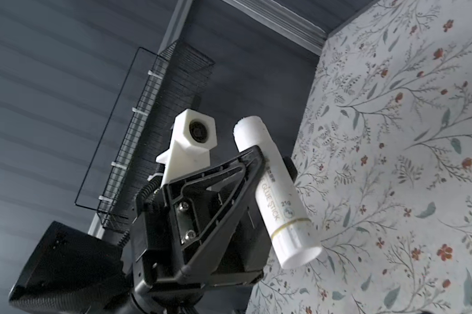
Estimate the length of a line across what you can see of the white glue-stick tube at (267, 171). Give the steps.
True size ≈ 9.4 cm
Edges: (245, 117), (304, 264)
Size in the image = √((304 - 245)² + (264 - 117)²) = 158 px
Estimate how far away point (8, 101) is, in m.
0.627
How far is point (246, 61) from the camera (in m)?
0.817
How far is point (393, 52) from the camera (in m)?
0.519
